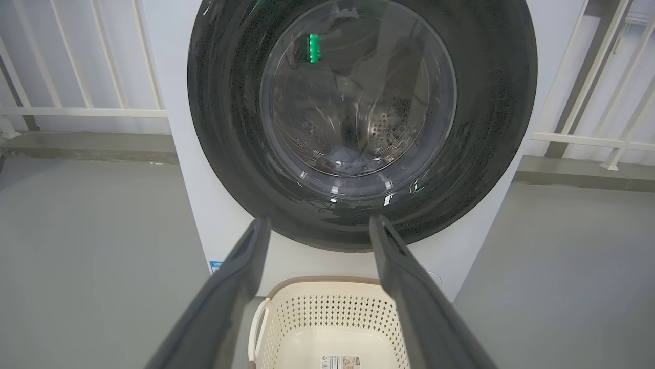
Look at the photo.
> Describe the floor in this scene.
The floor is smooth, plain and grey.
> Quick one: how much further out is the point at (x=484, y=275) than the point at (x=360, y=142) (cm)? Round it.
Around 26 cm deeper.
> What is the range offset of the point at (x=373, y=355) behind the washing machine door @ (x=230, y=128) (cm)? Round it.
Just about 13 cm.
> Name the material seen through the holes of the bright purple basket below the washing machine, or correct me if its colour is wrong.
The basket is cream, not purple.
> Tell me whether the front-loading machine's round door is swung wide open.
No, the round door is closed.
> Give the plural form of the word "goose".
Geese
